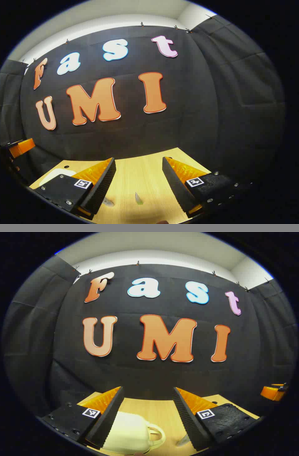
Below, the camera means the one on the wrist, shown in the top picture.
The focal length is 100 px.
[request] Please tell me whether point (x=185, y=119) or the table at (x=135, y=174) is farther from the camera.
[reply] Point (x=185, y=119), by depth.
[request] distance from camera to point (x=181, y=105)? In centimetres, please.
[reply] It's 73.1 cm away.
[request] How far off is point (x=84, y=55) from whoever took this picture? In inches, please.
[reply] Approximately 20.0 in.
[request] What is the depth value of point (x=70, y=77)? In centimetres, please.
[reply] It's about 50.5 cm away.
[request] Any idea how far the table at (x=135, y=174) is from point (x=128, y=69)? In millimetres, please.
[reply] ~752 mm
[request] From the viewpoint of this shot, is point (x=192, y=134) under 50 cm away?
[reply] Nope.
